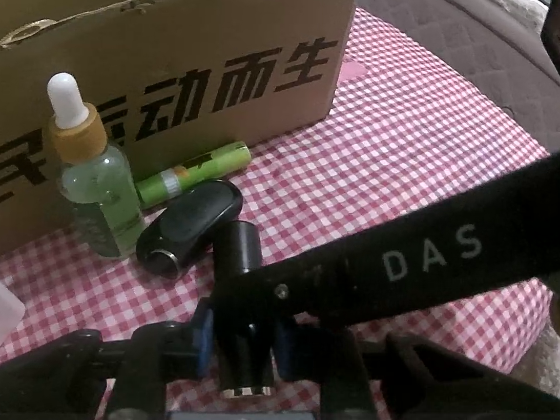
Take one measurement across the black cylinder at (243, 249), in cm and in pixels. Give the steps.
Actual span ≈ 2.1 cm
Edge pixels: (213, 253), (261, 247)
Span in the image = √((261 − 213)² + (253 − 247)²) = 48 px
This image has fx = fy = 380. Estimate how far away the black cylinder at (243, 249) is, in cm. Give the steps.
Depth = focal length × actual span ÷ span in the image = 380 × 2.1 ÷ 48 = 16.6 cm
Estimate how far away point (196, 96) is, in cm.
17.8
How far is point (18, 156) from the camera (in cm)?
14.6
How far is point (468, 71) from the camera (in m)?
0.53
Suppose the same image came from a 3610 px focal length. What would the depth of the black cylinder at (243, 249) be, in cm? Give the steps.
Depth = focal length × actual span ÷ span in the image = 3610 × 2.1 ÷ 48 = 157.9 cm
